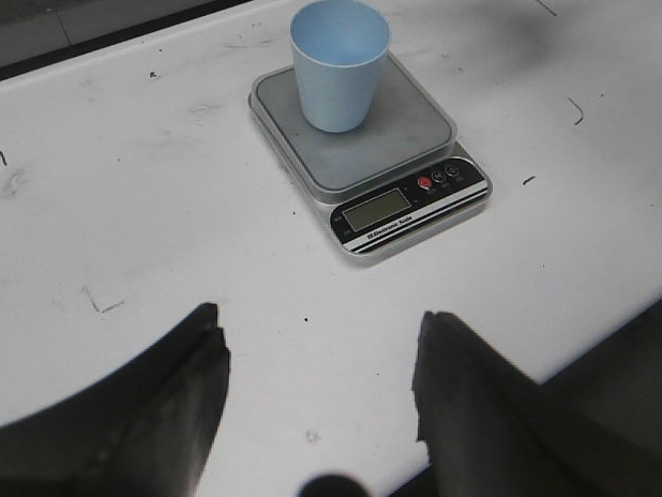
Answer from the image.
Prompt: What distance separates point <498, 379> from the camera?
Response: 9.0cm

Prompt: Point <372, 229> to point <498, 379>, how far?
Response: 32.8cm

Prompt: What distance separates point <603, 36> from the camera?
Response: 58.2cm

